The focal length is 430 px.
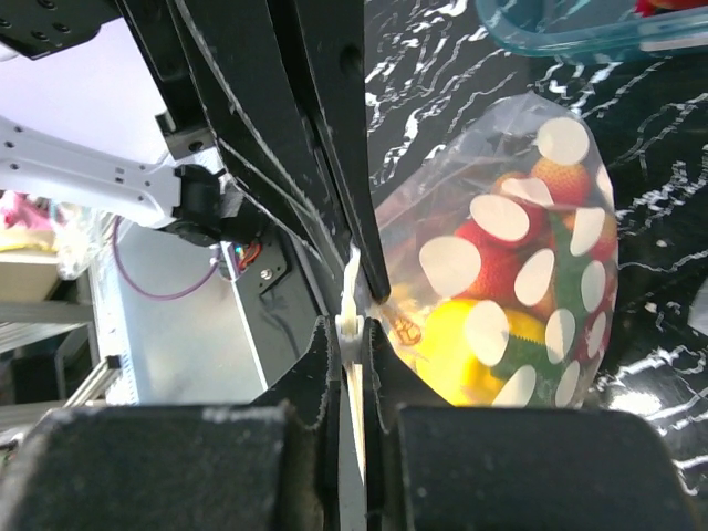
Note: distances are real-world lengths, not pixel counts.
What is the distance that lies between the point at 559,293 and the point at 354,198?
136mm

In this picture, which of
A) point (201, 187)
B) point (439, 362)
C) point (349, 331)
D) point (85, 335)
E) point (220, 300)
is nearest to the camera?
point (349, 331)

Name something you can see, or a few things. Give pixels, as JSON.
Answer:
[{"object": "zip-top bag", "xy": [559, 143]}]

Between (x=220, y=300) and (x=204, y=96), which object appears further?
(x=220, y=300)

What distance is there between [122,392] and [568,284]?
0.86 meters

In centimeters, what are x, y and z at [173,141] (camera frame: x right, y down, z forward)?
(-7.1, -5.0, 16.5)

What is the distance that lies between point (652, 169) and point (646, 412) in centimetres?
18.4

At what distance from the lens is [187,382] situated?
69.3 cm

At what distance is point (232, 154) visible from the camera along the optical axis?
164 mm

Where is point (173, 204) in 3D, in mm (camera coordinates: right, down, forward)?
(-208, -74, 484)

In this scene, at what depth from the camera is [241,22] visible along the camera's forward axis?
106mm

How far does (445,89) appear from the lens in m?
0.46

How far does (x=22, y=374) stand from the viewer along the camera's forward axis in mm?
2456

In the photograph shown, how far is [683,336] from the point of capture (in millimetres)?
309

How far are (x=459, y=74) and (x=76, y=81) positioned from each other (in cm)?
59.3

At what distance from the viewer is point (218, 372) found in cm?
64.4

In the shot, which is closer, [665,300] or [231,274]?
[665,300]

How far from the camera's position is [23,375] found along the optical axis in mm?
2451
